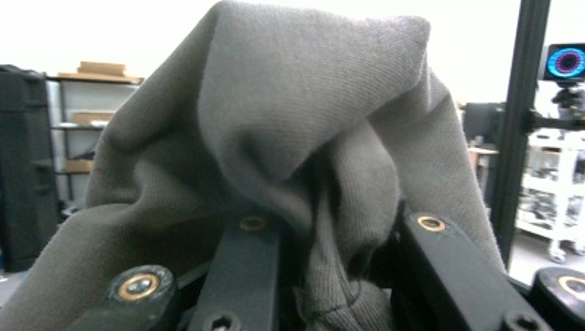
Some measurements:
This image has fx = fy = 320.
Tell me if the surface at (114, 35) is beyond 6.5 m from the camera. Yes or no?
No.
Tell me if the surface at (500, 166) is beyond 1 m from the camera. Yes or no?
Yes.
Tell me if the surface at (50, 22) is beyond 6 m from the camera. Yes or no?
No.
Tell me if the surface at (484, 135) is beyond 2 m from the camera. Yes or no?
Yes.
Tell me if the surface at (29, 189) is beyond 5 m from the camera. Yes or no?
No.
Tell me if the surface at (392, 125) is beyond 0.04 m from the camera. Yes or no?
Yes.
